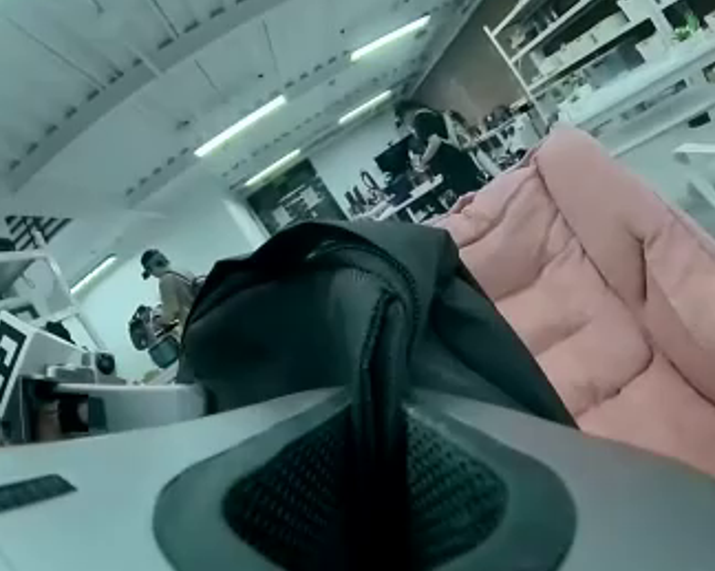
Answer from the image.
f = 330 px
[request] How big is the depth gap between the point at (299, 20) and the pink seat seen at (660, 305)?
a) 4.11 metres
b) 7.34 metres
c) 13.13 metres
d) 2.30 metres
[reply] d)
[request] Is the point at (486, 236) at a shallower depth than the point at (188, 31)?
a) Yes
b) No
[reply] a)
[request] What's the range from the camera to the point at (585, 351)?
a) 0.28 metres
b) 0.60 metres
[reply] b)
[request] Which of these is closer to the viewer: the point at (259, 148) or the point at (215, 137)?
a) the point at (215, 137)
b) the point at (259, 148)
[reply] a)
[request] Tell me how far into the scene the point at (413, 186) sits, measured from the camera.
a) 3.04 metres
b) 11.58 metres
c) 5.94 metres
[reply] a)
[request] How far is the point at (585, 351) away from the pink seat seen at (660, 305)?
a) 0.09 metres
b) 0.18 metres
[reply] b)
